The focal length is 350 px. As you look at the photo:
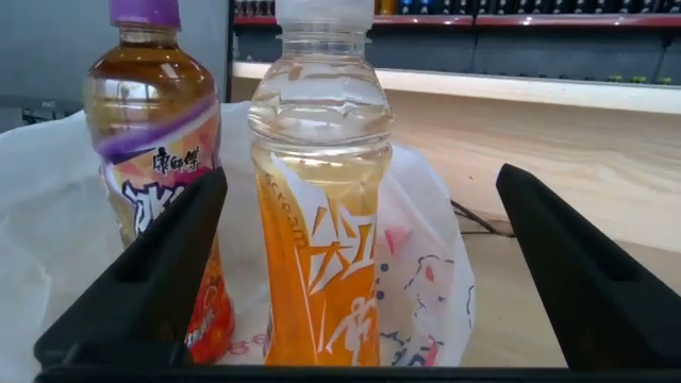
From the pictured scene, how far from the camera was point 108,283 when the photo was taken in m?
0.073

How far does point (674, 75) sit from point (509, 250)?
1.735 meters

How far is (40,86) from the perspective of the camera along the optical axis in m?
0.492

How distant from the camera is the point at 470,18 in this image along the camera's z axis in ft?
4.956

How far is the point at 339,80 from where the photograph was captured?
0.136m

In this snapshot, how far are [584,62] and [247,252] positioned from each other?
1.881 m

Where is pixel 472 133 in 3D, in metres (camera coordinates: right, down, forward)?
(0.176, -0.077, 0.450)

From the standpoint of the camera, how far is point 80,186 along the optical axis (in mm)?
244

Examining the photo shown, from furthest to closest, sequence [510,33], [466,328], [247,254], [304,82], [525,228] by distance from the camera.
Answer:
[510,33], [247,254], [466,328], [304,82], [525,228]

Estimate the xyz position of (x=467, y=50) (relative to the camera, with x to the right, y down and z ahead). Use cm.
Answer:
(66.7, -73.1, 177.0)

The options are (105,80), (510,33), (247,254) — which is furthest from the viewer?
(510,33)

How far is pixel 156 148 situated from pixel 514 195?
0.153m

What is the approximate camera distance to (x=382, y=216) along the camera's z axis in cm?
28.3

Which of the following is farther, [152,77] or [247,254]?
[247,254]

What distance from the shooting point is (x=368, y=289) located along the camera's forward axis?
0.173 metres

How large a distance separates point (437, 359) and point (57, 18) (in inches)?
24.04

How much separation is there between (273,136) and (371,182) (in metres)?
0.044

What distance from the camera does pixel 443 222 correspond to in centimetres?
24.3

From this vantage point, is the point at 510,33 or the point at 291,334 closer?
the point at 291,334

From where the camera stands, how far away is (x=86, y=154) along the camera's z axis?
0.758ft

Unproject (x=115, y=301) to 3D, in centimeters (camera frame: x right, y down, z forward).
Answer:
(-4.5, 2.2, 6.9)

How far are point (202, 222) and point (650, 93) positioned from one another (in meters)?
0.349

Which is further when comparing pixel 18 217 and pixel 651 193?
pixel 651 193
